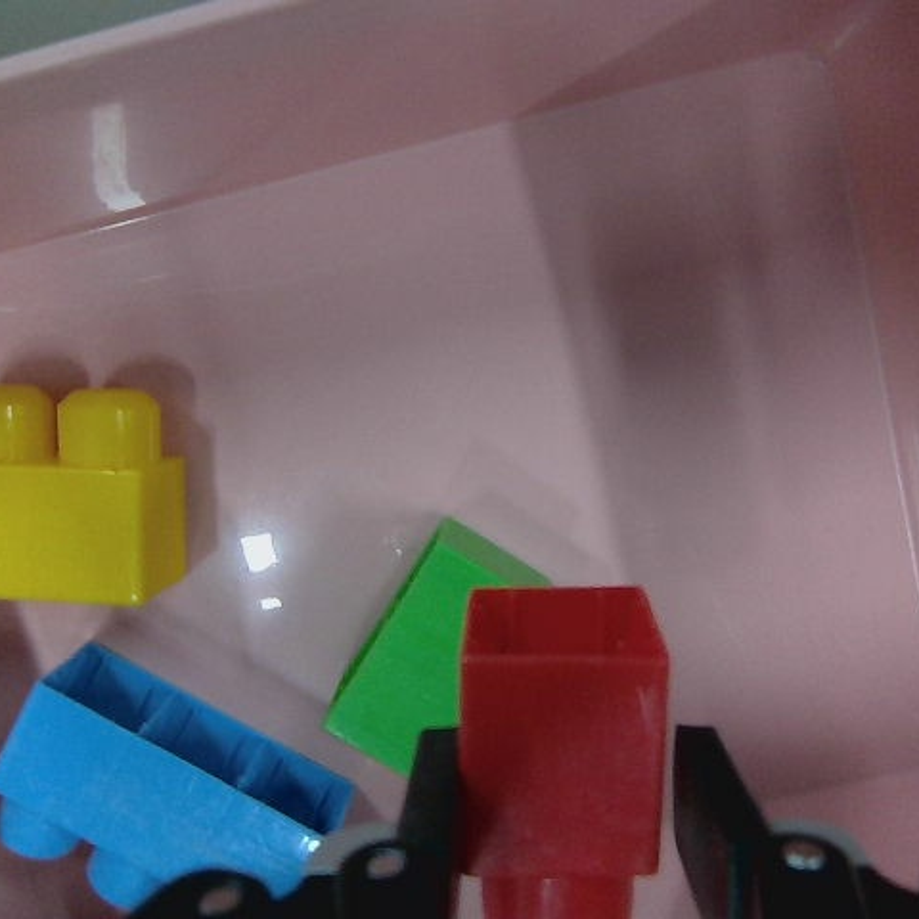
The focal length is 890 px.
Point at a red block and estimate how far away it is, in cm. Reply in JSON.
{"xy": [563, 690], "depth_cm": 13.1}
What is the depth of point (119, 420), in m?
0.245
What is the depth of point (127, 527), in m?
0.243
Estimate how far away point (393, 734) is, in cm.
24.5
